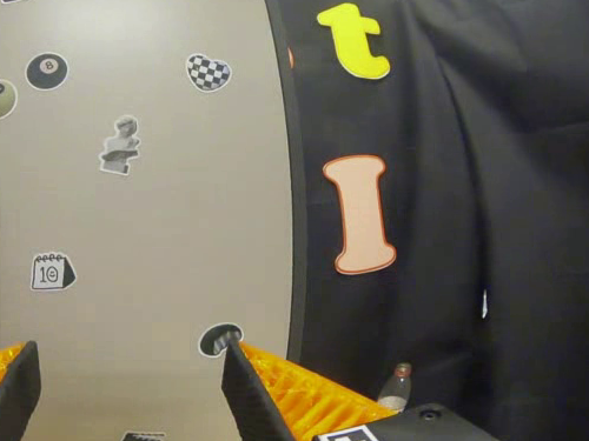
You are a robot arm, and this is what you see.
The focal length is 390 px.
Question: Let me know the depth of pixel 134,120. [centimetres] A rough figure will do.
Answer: 33 cm

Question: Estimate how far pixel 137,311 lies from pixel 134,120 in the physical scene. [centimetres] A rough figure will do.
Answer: 21 cm

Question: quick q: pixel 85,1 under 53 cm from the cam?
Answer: yes

